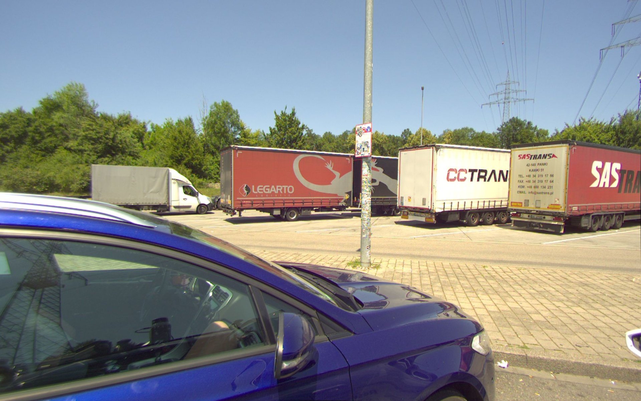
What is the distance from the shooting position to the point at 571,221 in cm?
1542

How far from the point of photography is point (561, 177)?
14030 mm

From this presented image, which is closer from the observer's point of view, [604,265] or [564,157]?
[604,265]

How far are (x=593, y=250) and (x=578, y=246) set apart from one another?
95 centimetres

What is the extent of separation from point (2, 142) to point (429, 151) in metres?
46.9

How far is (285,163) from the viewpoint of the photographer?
18.8 metres

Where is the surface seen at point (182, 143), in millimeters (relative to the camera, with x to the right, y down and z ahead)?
(-15909, -6448, 37123)

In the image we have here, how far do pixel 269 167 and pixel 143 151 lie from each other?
1153 inches

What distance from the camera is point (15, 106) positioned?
41362mm

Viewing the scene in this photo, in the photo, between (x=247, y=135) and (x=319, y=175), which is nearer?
(x=319, y=175)

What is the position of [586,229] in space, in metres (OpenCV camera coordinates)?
(12.49, 1.22, 15.60)

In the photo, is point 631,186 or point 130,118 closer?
point 631,186

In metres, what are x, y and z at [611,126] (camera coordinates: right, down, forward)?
(32.12, -8.19, 36.54)

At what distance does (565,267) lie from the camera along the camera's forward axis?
6490mm

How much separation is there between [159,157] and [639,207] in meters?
41.5

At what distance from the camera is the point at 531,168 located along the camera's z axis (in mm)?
15358

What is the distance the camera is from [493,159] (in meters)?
18.1

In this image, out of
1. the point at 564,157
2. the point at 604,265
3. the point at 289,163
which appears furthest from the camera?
the point at 289,163

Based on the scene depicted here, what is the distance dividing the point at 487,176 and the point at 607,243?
6816 mm

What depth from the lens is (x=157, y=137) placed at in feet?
135

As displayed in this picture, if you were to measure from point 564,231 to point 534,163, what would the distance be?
10.6 feet

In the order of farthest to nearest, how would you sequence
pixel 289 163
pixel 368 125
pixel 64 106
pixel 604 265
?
pixel 64 106 → pixel 289 163 → pixel 604 265 → pixel 368 125

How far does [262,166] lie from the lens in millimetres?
18096
